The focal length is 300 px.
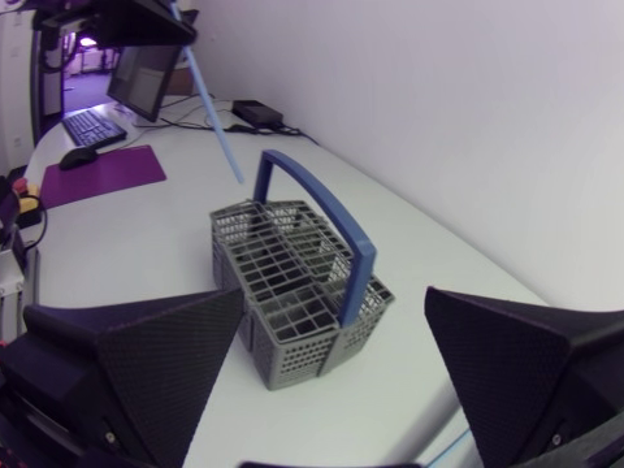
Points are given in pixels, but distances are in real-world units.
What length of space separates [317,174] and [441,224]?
371mm

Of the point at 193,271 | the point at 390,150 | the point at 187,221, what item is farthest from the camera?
the point at 390,150

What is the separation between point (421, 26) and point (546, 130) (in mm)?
426

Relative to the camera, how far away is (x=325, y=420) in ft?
0.973

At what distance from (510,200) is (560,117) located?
239 mm

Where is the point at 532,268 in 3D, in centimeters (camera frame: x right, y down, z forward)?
(53.1, 9.2, 57.0)

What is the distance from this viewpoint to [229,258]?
32.0 cm

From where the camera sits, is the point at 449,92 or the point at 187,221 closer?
the point at 187,221

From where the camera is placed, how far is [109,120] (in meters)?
0.847

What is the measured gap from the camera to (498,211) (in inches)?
24.09

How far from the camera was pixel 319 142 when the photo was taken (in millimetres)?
1040

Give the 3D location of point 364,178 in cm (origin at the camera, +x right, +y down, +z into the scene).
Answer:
(15.7, -16.6, 86.8)

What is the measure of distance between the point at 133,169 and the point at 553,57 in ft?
3.397

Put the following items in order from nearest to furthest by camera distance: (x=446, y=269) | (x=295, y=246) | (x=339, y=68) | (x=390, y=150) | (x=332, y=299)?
1. (x=332, y=299)
2. (x=295, y=246)
3. (x=446, y=269)
4. (x=390, y=150)
5. (x=339, y=68)

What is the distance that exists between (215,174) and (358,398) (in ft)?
1.965

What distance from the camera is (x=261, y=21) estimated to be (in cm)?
112.7

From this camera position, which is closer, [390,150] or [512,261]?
[512,261]

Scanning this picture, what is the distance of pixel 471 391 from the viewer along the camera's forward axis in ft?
0.241

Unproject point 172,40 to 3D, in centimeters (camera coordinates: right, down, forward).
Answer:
(-10.9, -14.2, 16.9)

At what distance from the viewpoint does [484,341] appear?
6.9cm

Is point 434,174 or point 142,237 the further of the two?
point 434,174

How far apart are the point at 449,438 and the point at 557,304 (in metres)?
0.502

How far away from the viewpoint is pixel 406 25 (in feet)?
2.101
